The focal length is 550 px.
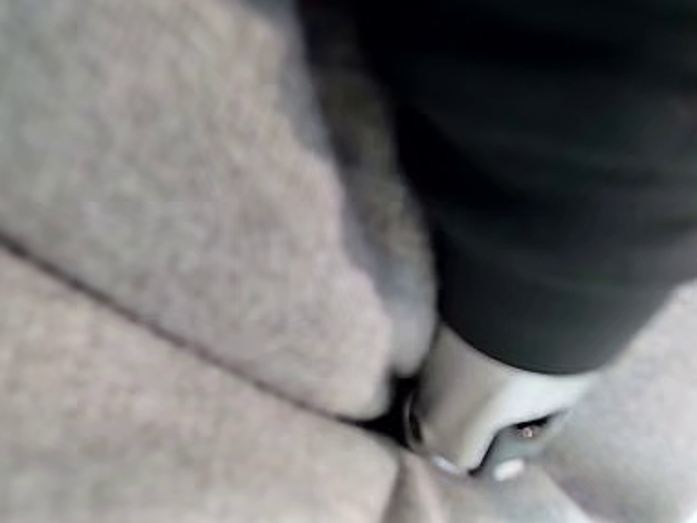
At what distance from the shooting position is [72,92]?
0.133ft

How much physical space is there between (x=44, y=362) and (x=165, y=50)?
2.7cm

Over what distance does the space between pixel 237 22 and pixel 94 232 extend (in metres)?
0.02

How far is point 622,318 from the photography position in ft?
0.25

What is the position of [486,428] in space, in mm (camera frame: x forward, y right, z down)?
(79, 20, 24)

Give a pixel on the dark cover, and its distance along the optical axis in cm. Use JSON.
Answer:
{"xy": [586, 87], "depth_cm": 5.0}

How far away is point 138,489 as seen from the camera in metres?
0.05

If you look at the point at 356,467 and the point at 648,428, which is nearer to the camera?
the point at 356,467

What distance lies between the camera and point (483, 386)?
0.08 m

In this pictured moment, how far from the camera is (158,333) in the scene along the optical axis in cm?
5.4

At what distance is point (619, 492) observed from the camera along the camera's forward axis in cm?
9.3

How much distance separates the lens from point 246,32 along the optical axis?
51 millimetres

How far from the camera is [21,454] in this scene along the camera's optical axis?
43 millimetres

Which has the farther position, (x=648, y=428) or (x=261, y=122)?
(x=648, y=428)

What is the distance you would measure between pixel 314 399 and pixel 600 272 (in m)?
0.04

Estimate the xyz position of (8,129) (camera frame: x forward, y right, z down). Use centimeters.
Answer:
(3.9, -2.4, -0.9)
